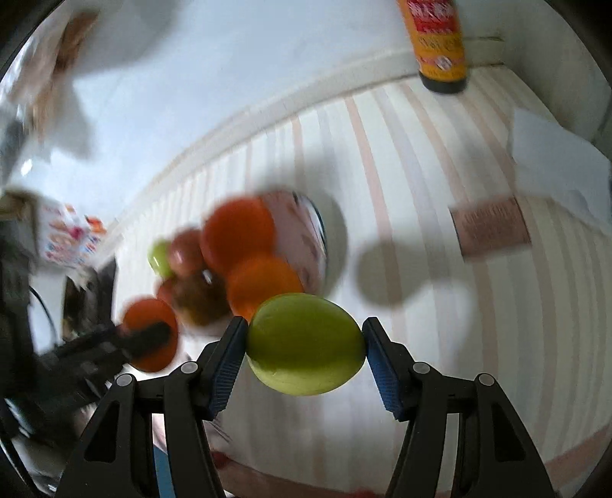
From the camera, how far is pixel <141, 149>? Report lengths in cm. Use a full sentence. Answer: Pixel <141, 149> lies at roughly 31.3 cm from the camera.
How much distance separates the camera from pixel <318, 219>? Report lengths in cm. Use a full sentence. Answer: Looking through the camera, pixel <318, 219> is about 20.6 cm away.
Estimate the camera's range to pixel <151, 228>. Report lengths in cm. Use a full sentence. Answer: Pixel <151, 228> appears at a camera distance of 44.6 cm.
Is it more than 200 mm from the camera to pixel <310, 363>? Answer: no
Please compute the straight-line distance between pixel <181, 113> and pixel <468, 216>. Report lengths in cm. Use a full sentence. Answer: The Euclidean distance from pixel <181, 113> to pixel <468, 216> measures 38.8 cm.
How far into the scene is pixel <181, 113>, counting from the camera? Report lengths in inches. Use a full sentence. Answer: Pixel <181, 113> lies at roughly 10.6 in from the camera.
